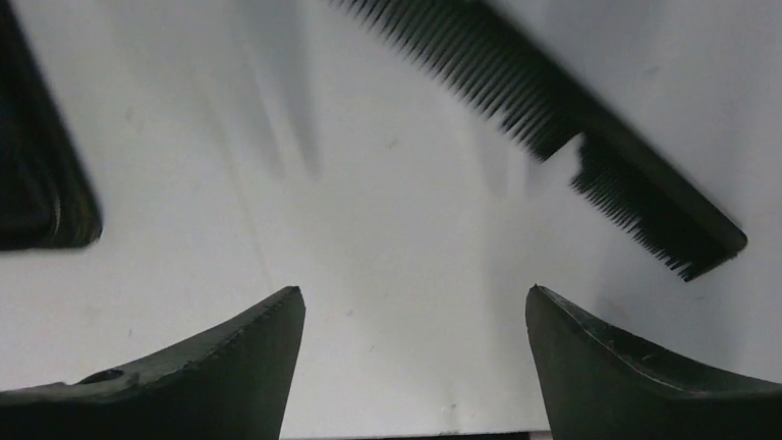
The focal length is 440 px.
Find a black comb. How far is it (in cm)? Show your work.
Location: (455, 36)
Endpoints: (520, 144), (572, 78)
Apparent size = √((572 − 520)² + (144 − 78)²) = 84 px
Actual size ≈ 2.7 cm
Distance = focal length × actual size / apparent size = 440 × 2.7 / 84 = 14.1 cm
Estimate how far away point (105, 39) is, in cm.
14.8
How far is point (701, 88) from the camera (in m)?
0.14
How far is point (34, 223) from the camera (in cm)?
17.5
